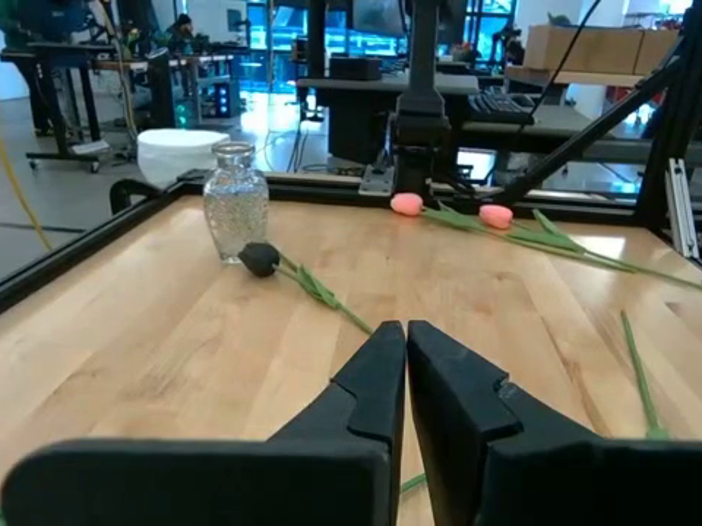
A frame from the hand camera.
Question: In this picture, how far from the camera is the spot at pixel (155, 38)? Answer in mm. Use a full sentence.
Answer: The distance from the camera to the spot at pixel (155, 38) is 4316 mm.

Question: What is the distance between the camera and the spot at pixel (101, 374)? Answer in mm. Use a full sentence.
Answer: The estimated depth of the spot at pixel (101, 374) from the camera is 356 mm.

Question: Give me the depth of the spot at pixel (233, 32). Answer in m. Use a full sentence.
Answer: The camera is separated from the spot at pixel (233, 32) by 4.739 m.

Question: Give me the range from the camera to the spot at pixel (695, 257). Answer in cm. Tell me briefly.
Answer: The depth of the spot at pixel (695, 257) is 61.0 cm.

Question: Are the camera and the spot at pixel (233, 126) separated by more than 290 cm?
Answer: Yes

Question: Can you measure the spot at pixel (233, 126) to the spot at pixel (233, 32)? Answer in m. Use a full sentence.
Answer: The spot at pixel (233, 126) and the spot at pixel (233, 32) sit about 0.929 m from each other.

